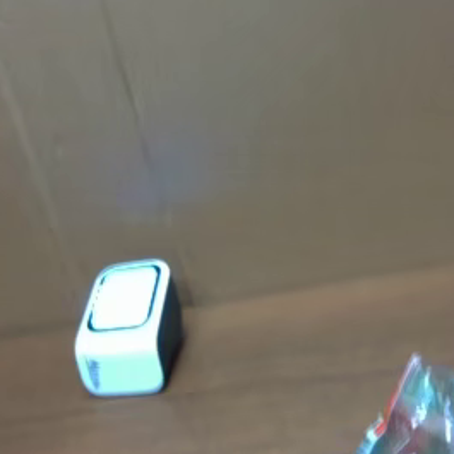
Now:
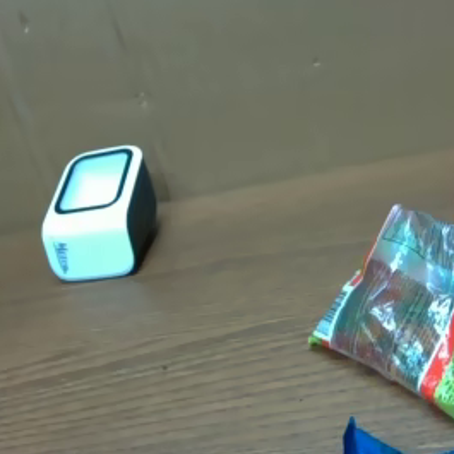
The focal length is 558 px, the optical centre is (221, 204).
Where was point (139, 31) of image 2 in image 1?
[167, 153]
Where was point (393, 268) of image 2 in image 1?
[414, 423]
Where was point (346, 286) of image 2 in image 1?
[370, 434]
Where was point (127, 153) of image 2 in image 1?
[156, 269]
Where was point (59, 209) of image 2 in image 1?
[91, 327]
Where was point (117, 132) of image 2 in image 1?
[143, 241]
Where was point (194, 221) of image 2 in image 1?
[217, 332]
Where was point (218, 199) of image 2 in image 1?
[239, 307]
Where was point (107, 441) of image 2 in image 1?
out of view
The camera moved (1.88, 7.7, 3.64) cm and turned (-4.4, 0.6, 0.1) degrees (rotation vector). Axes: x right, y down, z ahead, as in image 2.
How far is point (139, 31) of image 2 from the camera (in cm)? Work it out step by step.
Match in image 1: (167, 153)
Lens distortion: small
Without the rotation = (167, 153) rotated by (4.4, -0.6, -0.1) degrees = (160, 109)
Parallax in y = 109 − 31 = 78 px
Pixels from centre = 109 − 204 = -95 px
Depth = (focal length × move down − pixels from centre × move ahead) / parallax = (558 × 7.7 − (-95) × 3.64) / 78 = (4296.6 − (-345.8)) / 78 = 4642.4 / 78 = 59.5 cm
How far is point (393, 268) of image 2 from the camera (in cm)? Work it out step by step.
Match in image 1: (414, 423)
Lens distortion: small
Without the rotation = (414, 423) rotated by (4.4, -0.6, -0.1) degrees = (403, 374)
Parallax in y = 374 − 268 = 106 px
Pixels from centre = 374 − 204 = 170 px
Depth = (focal length × move down − pixels from centre × move ahead) / parallax = (558 × 7.7 − 170 × 3.64) / 106 = (4296.6 − 618.8) / 106 = 3677.8 / 106 = 34.7 cm
